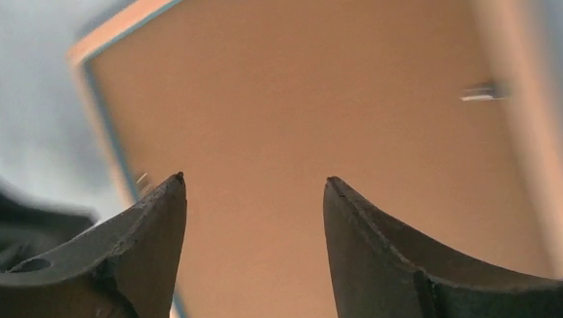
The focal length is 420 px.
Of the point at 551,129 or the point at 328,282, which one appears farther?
the point at 328,282

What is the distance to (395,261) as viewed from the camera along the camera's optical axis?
0.08 metres

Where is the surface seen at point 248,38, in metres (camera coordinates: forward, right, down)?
(0.275, -0.022, -0.080)

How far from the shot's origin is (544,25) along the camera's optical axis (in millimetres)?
194

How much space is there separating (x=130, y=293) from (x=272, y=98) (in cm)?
21.0

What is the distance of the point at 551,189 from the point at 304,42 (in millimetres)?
153

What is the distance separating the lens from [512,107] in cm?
21.1

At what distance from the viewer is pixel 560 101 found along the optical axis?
201mm

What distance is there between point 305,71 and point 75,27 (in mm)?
235

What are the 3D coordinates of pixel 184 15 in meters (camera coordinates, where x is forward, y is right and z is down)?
(0.295, -0.070, -0.104)

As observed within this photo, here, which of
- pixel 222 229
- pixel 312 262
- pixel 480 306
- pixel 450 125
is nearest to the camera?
pixel 480 306

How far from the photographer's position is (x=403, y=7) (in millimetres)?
221

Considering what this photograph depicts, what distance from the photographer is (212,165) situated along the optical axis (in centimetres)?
32.7

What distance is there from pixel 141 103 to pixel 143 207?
259 mm

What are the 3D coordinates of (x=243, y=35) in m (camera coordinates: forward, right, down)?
(0.276, -0.026, -0.082)

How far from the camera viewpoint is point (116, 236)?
8.9 centimetres

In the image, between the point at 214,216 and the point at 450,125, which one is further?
the point at 214,216

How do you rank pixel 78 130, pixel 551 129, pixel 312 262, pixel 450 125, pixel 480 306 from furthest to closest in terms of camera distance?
1. pixel 78 130
2. pixel 312 262
3. pixel 450 125
4. pixel 551 129
5. pixel 480 306

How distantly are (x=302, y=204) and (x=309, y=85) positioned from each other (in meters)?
0.08

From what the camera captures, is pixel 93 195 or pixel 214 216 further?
pixel 93 195

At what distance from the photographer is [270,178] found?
302mm

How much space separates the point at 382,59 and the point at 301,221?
0.12 meters

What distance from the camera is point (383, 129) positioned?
0.25 m
